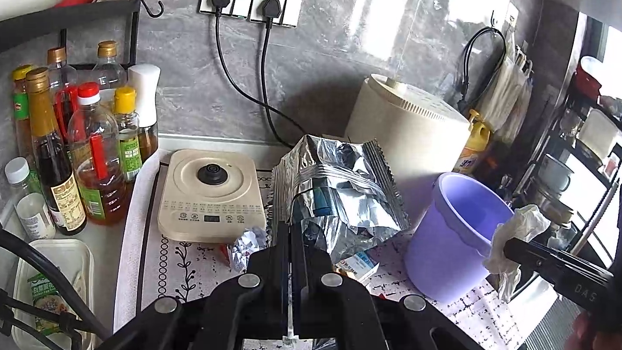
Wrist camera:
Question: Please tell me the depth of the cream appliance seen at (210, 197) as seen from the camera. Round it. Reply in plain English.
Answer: 17 inches, roughly.

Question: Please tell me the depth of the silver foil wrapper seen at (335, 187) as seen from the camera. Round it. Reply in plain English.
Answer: 5 inches, roughly.

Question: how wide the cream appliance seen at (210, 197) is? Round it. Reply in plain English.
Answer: The cream appliance seen at (210, 197): about 7 inches.

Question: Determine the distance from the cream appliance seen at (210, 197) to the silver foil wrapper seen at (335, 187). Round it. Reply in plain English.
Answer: They're about 13 inches apart.

